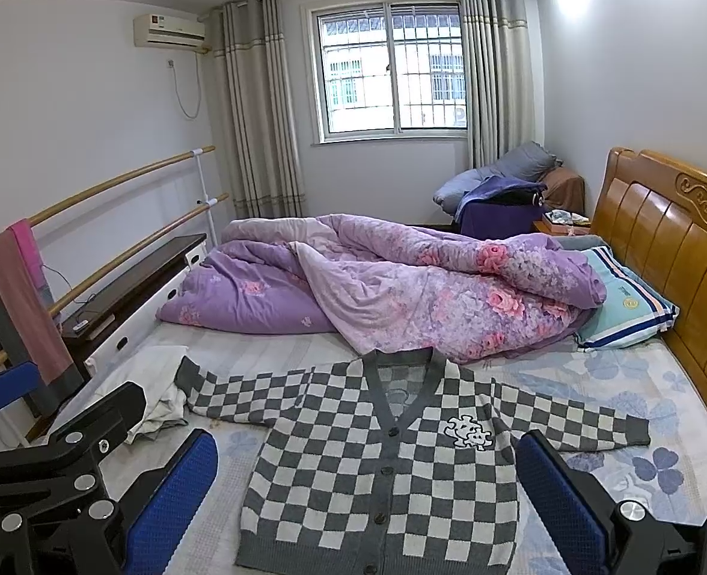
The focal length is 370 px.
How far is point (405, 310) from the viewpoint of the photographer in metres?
1.165

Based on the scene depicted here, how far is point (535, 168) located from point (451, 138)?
1032 millimetres

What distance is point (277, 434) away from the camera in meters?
0.841

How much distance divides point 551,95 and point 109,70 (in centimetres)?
356.5

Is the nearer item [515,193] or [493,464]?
[493,464]

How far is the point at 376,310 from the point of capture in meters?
1.185

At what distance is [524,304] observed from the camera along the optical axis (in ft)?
3.395

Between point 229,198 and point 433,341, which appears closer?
point 433,341

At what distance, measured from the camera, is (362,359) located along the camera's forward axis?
3.517ft

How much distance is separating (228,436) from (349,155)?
122.59 inches

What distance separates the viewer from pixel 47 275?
170.5 cm

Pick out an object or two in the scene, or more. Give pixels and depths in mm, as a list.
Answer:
- bed (221, 527): 623 mm

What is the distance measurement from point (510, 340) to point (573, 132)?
7.109 ft

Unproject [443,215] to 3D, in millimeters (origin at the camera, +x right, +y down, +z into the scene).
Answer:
(875, -713, 3498)

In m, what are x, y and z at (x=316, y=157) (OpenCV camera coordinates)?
(-0.370, -1.307, 3.531)

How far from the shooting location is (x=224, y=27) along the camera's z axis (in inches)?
113.37

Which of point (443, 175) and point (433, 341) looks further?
point (443, 175)

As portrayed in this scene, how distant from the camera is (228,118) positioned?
3378mm
